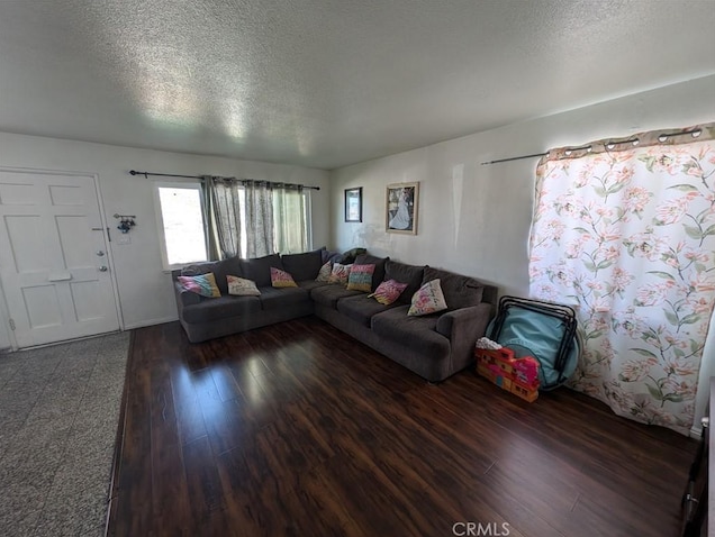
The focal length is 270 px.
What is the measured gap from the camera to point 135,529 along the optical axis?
130 centimetres

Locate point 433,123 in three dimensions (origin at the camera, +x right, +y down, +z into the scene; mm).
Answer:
(710, -1363, 2555)

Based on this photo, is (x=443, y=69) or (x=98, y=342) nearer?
(x=443, y=69)

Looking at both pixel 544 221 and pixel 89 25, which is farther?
pixel 544 221

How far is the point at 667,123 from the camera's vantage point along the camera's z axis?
5.97 ft

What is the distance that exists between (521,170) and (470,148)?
611 millimetres

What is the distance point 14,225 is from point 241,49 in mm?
3463

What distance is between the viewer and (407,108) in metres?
2.20

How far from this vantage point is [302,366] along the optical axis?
274cm

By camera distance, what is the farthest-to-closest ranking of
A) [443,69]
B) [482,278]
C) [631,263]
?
[482,278] > [631,263] > [443,69]

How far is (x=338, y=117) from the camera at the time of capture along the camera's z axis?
7.86ft

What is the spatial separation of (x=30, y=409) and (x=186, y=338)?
4.36ft

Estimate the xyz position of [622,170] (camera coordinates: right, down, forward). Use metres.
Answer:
(1.91, -0.71, 1.97)

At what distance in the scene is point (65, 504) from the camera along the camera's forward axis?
56.3 inches

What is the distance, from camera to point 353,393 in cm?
232

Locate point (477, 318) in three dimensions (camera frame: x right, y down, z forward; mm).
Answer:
(1167, 486, 2659)

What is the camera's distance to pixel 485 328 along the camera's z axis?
2.78m

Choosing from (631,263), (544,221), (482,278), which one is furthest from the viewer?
(482,278)

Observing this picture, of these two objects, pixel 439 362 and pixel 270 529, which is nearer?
pixel 270 529

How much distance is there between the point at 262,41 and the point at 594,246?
2.63 m

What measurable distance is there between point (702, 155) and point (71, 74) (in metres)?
3.88

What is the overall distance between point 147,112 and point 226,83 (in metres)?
1.03

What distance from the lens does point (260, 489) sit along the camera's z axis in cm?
150
